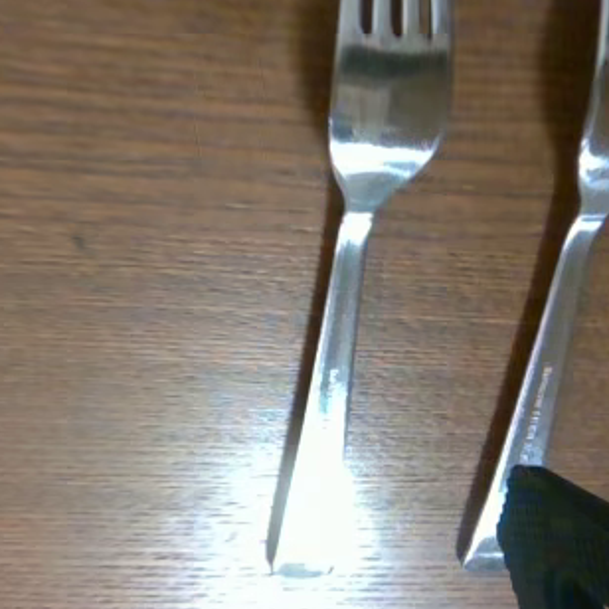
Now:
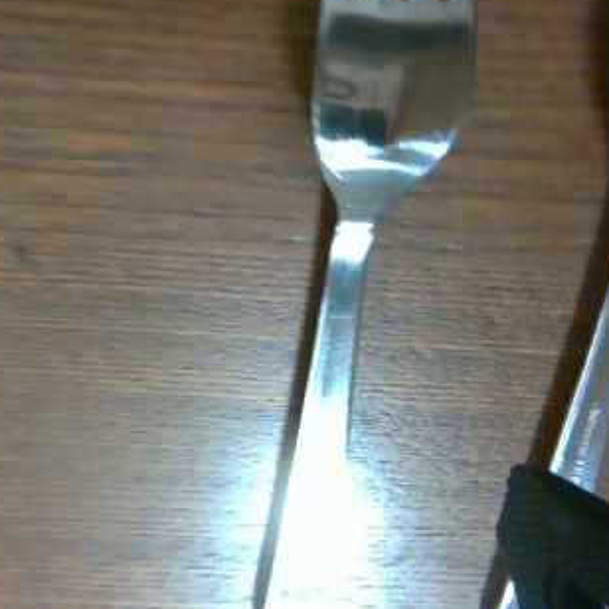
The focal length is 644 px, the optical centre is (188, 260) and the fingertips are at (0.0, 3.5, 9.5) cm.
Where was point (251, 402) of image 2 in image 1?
[269, 368]
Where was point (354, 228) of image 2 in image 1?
[358, 219]
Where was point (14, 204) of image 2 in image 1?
[76, 201]
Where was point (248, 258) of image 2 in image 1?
[268, 245]
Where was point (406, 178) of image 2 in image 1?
[396, 179]
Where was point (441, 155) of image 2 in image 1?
[426, 160]
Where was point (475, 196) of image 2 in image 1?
[451, 193]
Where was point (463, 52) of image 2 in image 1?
[443, 78]
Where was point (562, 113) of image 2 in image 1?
[517, 127]
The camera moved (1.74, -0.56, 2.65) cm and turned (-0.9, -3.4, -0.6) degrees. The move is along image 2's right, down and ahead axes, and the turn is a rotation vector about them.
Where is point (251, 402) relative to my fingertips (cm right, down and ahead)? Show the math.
Same point in image 1: (269, 368)
Lens distortion: small
Corrected for the turn = (269, 368) rotated by (0.9, 3.4, 0.6) degrees = (307, 360)
Disparity in x = 307 − 251 = 56 px
Pixels from centre = 307 − 188 = 119 px
Depth = (focal length × move right − pixels from centre × move ahead) / disparity = (644 × 1.74 − 119 × 2.65) / 56 = (1120.56 − 315.35) / 56 = 805.21 / 56 = 14.4 cm
Right of the camera = (x − centre x) × depth / focal length = (251 − 188) × 14.4 / 644 = 1.4 cm
Down from the camera = (y − centre y) × depth / focal length = (402 − 260) × 14.4 / 644 = 3.2 cm
Offset = (right, down, depth) − fingertips = (1.4, 3.2, 14.4) − (0.0, 3.5, 9.5) = (1.4, -0.3, 4.9) cm
Between the fingers? no
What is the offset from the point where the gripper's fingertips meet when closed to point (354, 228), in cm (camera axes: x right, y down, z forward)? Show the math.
Same point in image 1: (358, 219)
Lens distortion: small
Corrected for the turn = (358, 219) rotated by (0.9, 3.4, 0.6) degrees = (400, 210)
Disparity in x = 400 − 354 = 46 px
Pixels from centre = 400 − 188 = 212 px
Depth = (focal length × move right − pixels from centre × move ahead) / disparity = (644 × 1.74 − 212 × 2.65) / 46 = (1120.56 − 561.8) / 46 = 558.76 / 46 = 12.1 cm
Right of the camera = (x − centre x) × depth / focal length = (354 − 188) × 12.1 / 644 = 3.1 cm
Down from the camera = (y − centre y) × depth / focal length = (228 − 260) × 12.1 / 644 = -0.6 cm
Offset = (right, down, depth) − fingertips = (3.1, -0.6, 12.1) − (0.0, 3.5, 9.5) = (3.1, -4.1, 2.6) cm
Between the fingers? no
